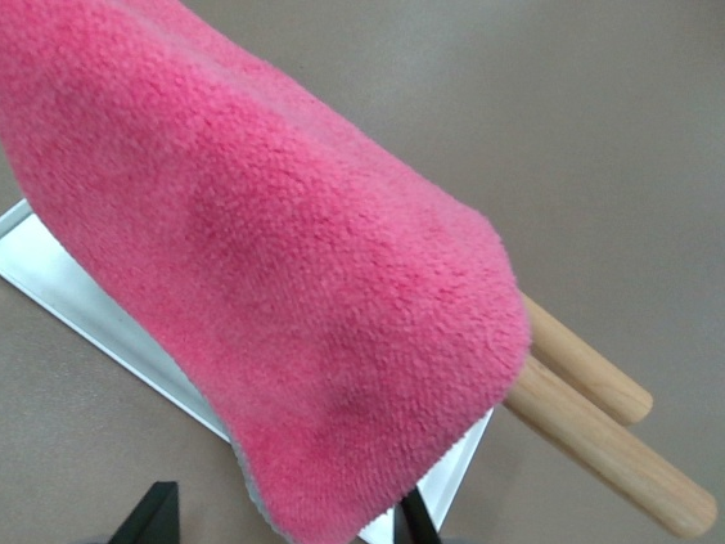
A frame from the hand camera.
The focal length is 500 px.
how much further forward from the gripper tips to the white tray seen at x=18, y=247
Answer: Roughly 64 mm.
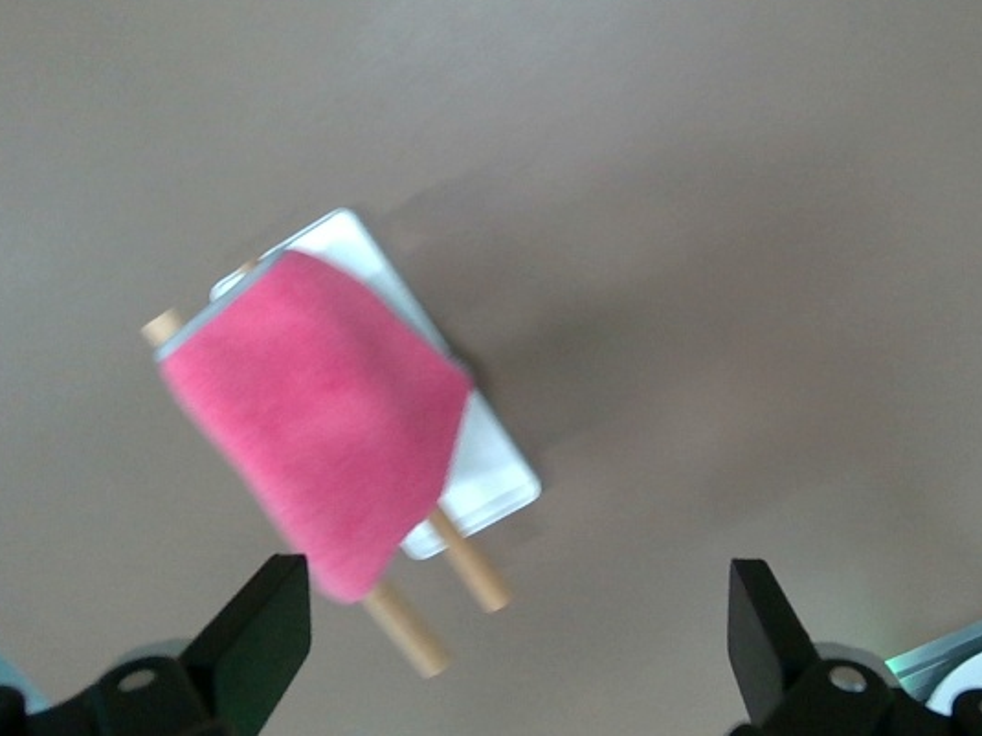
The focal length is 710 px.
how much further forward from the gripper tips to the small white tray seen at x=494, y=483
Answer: Roughly 333 mm.
